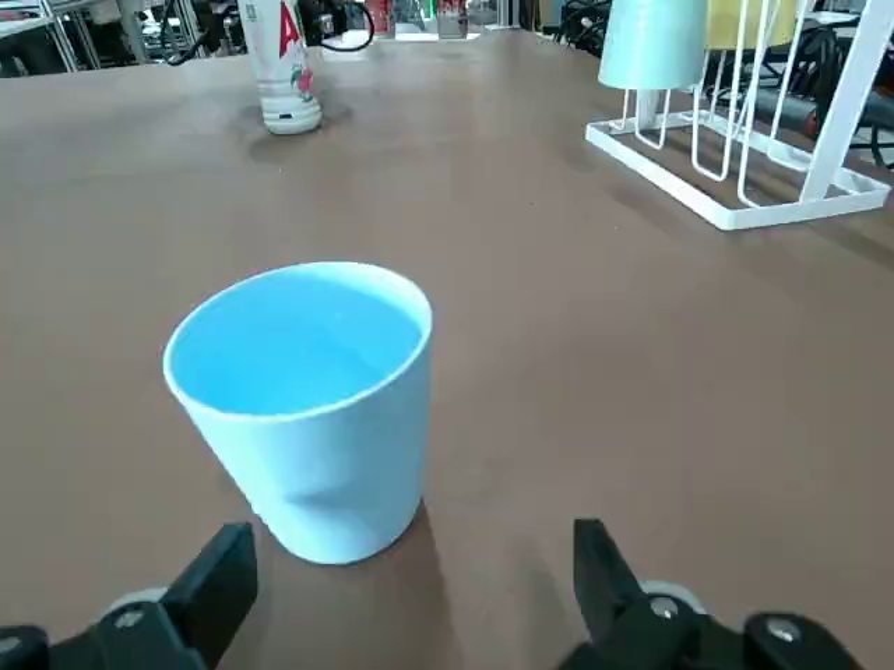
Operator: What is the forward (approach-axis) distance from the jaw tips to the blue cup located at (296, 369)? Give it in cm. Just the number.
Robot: 5.0
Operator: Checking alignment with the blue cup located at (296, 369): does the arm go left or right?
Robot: left
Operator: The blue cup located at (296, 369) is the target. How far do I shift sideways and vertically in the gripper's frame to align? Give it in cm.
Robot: left 4.8; up 3.7
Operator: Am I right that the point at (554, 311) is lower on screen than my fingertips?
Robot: no
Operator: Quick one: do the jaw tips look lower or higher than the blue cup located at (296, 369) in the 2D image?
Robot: lower
